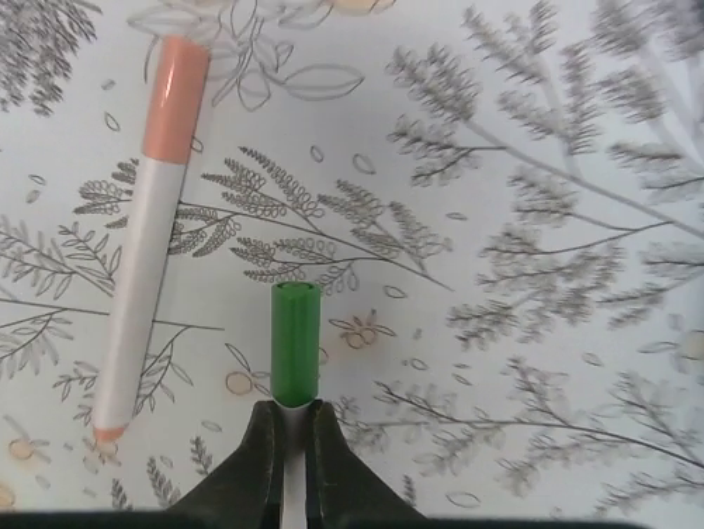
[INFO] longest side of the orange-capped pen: 13 centimeters.
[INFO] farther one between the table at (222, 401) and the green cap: The table.
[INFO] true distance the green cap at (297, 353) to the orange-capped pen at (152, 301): 6 centimeters.
